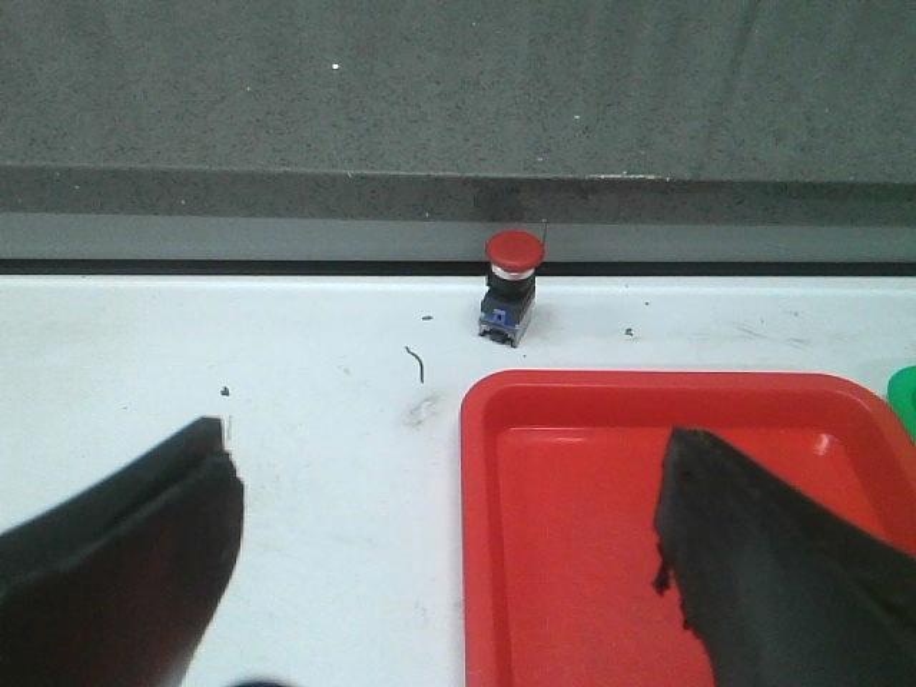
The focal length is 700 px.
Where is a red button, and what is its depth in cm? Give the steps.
Position in the image: (517, 251)
Endpoints: (487, 251), (544, 251)
Size in the image = 544 - 487 = 57 px
Real size ≈ 3.7 cm
Depth = focal length × real size / size in the image = 700 × 3.7 / 57 = 45.4 cm
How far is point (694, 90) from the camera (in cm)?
56.6
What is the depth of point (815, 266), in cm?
55.9
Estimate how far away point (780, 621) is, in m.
0.079
